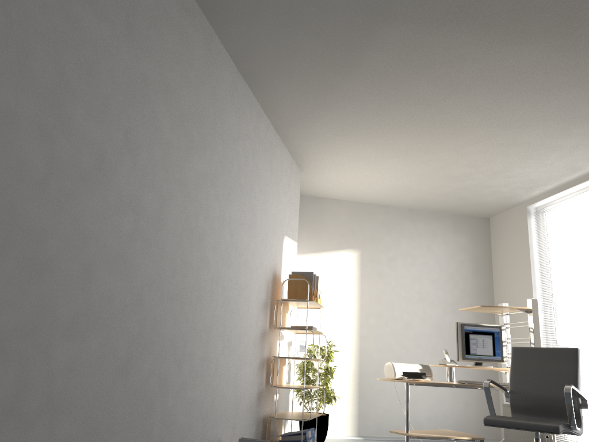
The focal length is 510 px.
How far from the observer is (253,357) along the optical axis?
4.19 metres

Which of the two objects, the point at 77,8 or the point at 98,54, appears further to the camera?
the point at 98,54

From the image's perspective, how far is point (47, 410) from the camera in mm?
1894

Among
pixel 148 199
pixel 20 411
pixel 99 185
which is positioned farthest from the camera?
pixel 148 199

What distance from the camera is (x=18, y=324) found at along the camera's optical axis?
1.76m

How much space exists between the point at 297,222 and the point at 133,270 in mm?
3372

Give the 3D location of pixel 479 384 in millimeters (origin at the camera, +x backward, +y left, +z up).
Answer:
(-4435, -1608, -1418)

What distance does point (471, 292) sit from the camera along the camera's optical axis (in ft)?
22.9

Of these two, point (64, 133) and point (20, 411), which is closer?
point (20, 411)

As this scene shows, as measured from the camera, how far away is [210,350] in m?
3.35

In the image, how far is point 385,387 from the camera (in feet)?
20.9

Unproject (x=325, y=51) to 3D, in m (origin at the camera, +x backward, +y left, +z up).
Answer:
(-3.66, -0.22, 1.22)

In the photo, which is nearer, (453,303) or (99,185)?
(99,185)

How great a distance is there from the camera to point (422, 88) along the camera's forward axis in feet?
13.4

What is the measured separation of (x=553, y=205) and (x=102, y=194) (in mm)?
5653

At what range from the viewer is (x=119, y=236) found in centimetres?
236

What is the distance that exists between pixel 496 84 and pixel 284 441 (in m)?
3.40

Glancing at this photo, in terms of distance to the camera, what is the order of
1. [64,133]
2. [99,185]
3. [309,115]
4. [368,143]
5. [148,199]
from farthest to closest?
[368,143] → [309,115] → [148,199] → [99,185] → [64,133]

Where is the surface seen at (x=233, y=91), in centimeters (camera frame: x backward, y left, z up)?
(-384, 46, 98)

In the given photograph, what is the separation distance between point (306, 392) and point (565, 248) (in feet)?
11.2

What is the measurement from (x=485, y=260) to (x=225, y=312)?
4735mm

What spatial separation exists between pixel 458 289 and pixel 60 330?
590 cm

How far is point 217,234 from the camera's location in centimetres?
349
